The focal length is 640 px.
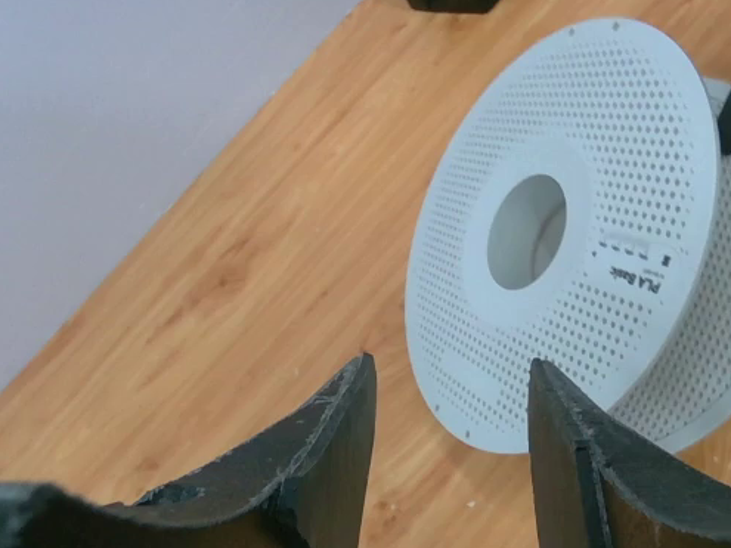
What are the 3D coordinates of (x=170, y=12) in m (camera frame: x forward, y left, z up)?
(0.604, 0.170, 0.232)

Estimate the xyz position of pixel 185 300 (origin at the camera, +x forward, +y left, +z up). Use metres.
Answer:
(0.592, 0.156, -0.024)

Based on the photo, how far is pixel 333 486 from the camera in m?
0.093

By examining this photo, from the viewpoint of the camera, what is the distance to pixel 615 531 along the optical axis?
66mm

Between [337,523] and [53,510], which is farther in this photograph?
[337,523]

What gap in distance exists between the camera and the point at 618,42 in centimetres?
26.0

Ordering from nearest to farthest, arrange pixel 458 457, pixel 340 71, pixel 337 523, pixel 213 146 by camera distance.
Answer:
pixel 337 523
pixel 458 457
pixel 340 71
pixel 213 146

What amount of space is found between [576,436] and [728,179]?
8.94 inches

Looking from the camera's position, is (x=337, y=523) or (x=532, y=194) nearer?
(x=337, y=523)

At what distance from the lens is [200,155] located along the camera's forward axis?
678mm

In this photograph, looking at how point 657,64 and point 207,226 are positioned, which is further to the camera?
point 207,226

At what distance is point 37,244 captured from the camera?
25.35 inches

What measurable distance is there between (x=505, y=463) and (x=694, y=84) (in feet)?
0.722

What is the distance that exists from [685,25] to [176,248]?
1.573ft

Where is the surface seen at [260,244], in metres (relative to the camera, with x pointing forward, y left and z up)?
(0.570, 0.088, 0.025)

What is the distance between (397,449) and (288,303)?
0.169 metres

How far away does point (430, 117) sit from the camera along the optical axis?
0.527 meters

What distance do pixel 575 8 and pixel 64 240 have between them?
0.509 meters

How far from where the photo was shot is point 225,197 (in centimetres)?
63.9

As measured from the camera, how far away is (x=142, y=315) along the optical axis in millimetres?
617

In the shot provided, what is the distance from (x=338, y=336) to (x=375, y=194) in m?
0.124

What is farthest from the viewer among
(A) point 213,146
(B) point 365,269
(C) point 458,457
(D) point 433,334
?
(A) point 213,146

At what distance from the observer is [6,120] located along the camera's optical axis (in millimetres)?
584
